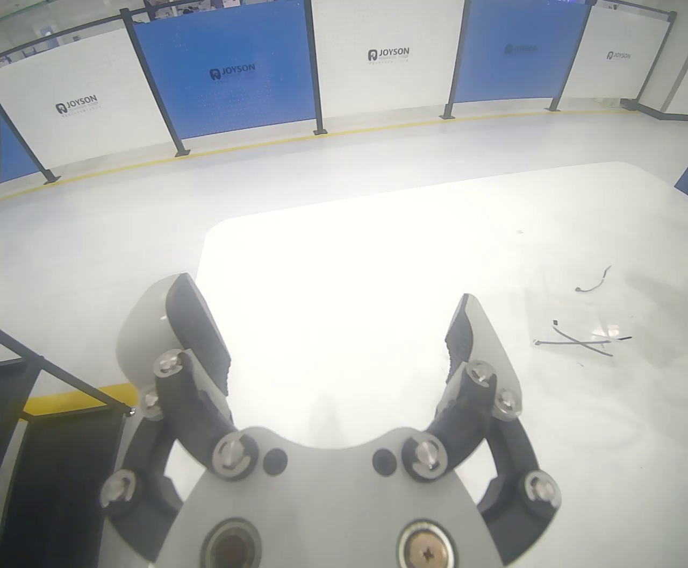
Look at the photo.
Question: which one closer to camera, pixel <478, 149> or pixel <360, 274>?
Answer: Pixel <360, 274>

Question: Pixel <201, 212> is how far from the camera?
Answer: 1.99 m

Question: How much distance lies between pixel <478, 149> and pixel <201, 212>, point to point?
Answer: 2.49 m

